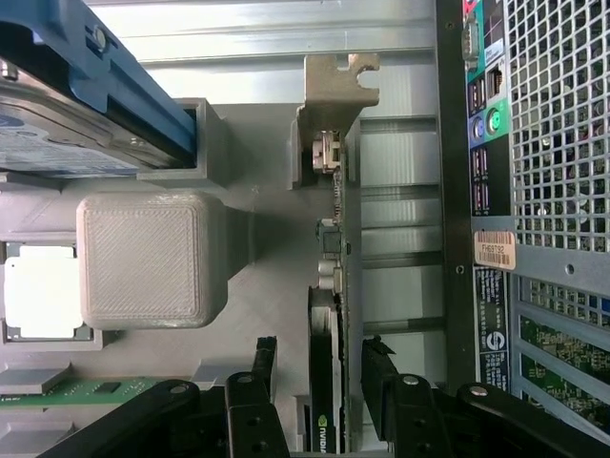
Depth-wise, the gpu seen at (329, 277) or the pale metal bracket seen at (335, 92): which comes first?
The pale metal bracket.
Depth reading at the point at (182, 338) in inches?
About 8.5 inches.
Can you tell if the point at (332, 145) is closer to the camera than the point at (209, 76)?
Yes.
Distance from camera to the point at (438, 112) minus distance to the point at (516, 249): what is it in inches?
About 1.6 inches.
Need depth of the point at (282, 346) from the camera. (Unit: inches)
About 8.6 inches.
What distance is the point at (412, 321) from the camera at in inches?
About 8.8 inches.
